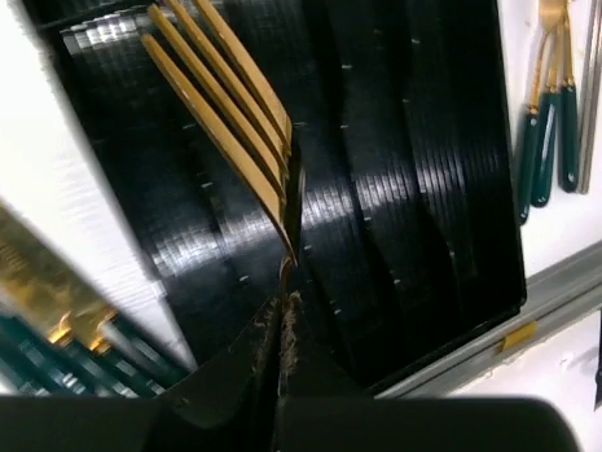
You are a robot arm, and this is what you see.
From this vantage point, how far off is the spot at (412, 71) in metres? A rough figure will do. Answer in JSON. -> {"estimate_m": 0.31}
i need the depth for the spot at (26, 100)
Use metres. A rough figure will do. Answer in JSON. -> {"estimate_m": 0.24}
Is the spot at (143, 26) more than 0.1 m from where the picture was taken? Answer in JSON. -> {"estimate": true}
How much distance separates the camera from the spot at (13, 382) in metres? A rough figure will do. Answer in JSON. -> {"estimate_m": 0.27}
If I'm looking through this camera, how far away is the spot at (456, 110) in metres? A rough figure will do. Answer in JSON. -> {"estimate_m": 0.32}
